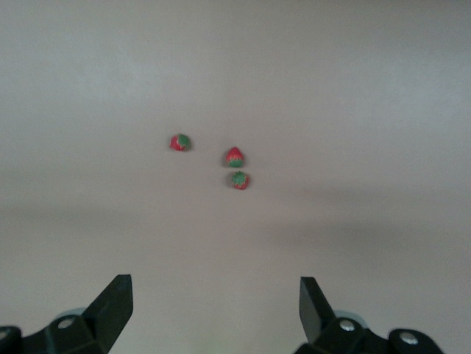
**Please check if the red strawberry at pixel (234,158)'s width goes beyond 1cm.**
yep

**Distance of the red strawberry at pixel (234,158) from the lens?**
about 52.0cm

